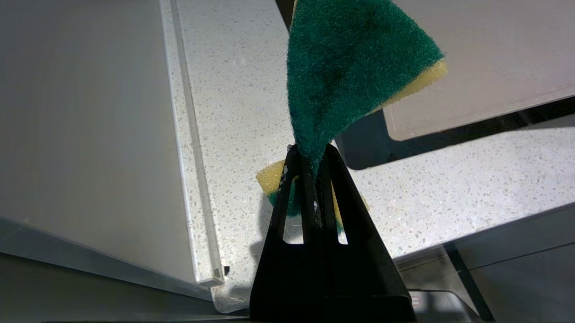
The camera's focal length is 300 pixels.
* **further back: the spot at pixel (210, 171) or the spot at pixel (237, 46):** spot at pixel (237, 46)
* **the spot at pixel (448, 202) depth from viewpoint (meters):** 0.319
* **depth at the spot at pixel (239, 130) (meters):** 0.363
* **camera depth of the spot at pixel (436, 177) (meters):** 0.333
